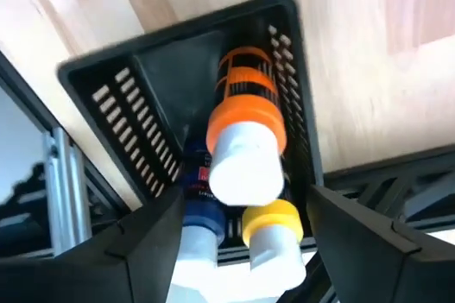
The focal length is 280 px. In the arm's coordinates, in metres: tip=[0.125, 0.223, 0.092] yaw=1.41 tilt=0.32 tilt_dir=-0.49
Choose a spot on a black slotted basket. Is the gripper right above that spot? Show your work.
Black slotted basket: at (133, 121)
Where the gripper would land: (253, 201)
Error right in the picture: about -0.075 m
Error up in the picture: about -0.009 m (measured parallel to the ground, though from here the point appears above the landing spot)
Picture right, in the arm's axes = (cos(yaw), sin(yaw)) = (cos(1.41), sin(1.41)) = (0.160, 0.987)
Picture up, in the arm's axes = (-sin(yaw), cos(yaw)) = (-0.987, 0.160)
Move = error right * picture right + error up * picture up = -0.075 * (0.160, 0.987) + (-0.009) * (-0.987, 0.160) = (-0.003, -0.075) m
Target = tip + move = (0.125, 0.223) + (-0.003, -0.075) = (0.122, 0.148) m
Distance to move = sqrt((-0.003)^2 + (-0.075)^2) = 0.075 m
Lined up (within 0.02 m)? 0.075 >= 0.02, so no
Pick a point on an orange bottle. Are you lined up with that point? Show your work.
Orange bottle: at (249, 104)
Where the gripper would land: (253, 201)
Error right in the picture: about -0.004 m
Error up in the picture: about 0.027 m
Picture right, in the arm's axes = (cos(yaw), sin(yaw)) = (cos(1.41), sin(1.41)) = (0.160, 0.987)
Picture up, in the arm's axes = (-sin(yaw), cos(yaw)) = (-0.987, 0.160)
Move = error right * picture right + error up * picture up = -0.004 * (0.160, 0.987) + 0.027 * (-0.987, 0.160) = (-0.027, 0.000) m
Target = tip + move = (0.125, 0.223) + (-0.027, 0.000) = (0.098, 0.223) m
Distance to move = sqrt((-0.027)^2 + 0.000^2) = 0.027 m
Lined up (within 0.02 m)? 0.027 >= 0.02, so no
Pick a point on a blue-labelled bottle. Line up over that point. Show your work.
Blue-labelled bottle: at (197, 186)
Where the gripper would land: (253, 201)
Error right in the picture: about -0.032 m
Error up in the picture: about -0.038 m (measured parallel to the ground, though from here the point appears above the landing spot)
Picture right, in the arm's axes = (cos(yaw), sin(yaw)) = (cos(1.41), sin(1.41)) = (0.160, 0.987)
Picture up, in the arm's axes = (-sin(yaw), cos(yaw)) = (-0.987, 0.160)
Move = error right * picture right + error up * picture up = -0.032 * (0.160, 0.987) + (-0.038) * (-0.987, 0.160) = (0.032, -0.038) m
Target = tip + move = (0.125, 0.223) + (0.032, -0.038) = (0.157, 0.185) m
Distance to move = sqrt(0.032^2 + (-0.038)^2) = 0.050 m
Already lined up (within 0.02 m)? 0.050 >= 0.02, so no
